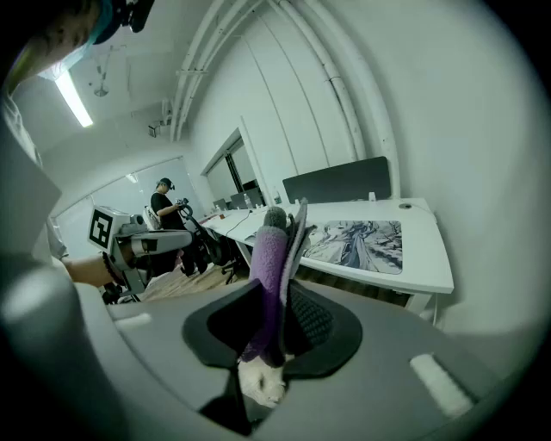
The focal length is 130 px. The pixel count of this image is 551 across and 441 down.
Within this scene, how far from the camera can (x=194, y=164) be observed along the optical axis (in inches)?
111.06

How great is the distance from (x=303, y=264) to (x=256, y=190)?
1.184 m

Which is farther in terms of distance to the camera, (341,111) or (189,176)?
(189,176)

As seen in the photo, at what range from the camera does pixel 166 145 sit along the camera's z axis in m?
2.349

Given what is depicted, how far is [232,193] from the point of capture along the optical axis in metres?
2.451

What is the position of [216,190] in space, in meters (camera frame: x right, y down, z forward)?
(-1.409, -0.594, 2.910)

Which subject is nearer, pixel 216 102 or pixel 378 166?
pixel 378 166

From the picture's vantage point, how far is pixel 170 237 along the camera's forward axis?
0.573ft

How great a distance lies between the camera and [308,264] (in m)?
0.449

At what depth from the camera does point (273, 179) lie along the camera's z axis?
1.377 meters

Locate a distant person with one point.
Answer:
(164, 204)

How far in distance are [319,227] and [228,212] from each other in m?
1.834

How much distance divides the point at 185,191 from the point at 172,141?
1314 mm

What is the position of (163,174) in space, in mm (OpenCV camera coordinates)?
(-2604, -956, 2382)

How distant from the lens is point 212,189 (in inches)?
121.55

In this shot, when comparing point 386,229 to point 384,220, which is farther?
point 384,220

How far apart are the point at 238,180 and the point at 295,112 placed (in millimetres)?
1529

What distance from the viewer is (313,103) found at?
0.754m
